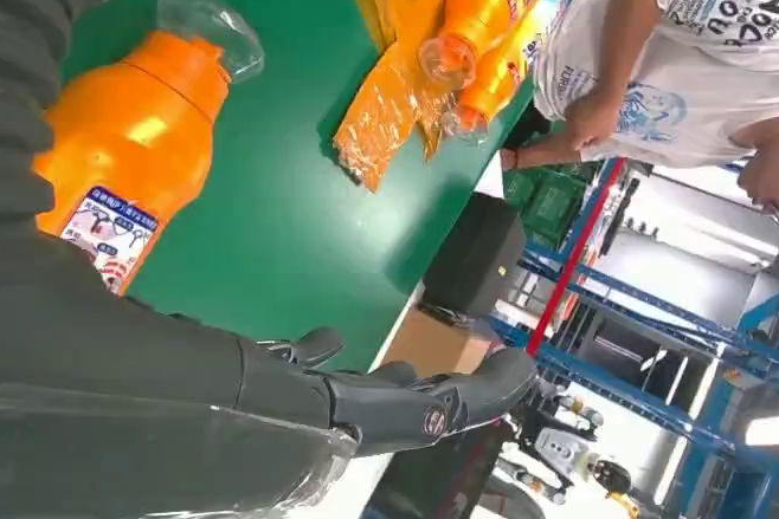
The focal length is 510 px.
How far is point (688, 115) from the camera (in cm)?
88.5
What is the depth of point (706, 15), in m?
0.753
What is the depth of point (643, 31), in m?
0.811
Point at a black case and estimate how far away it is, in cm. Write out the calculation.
Pixel: (475, 261)
Opposite edges: (450, 309), (507, 204)
Size in pixels = sqrt((507 - 450)^2 + (309 - 204)^2) = 119 px
Physical size ≈ 21.2 cm
Distance = focal length * physical size / size in pixels = 510 * 21.2 / 119 = 90.9 cm
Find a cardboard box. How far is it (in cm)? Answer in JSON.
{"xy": [436, 346], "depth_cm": 88.9}
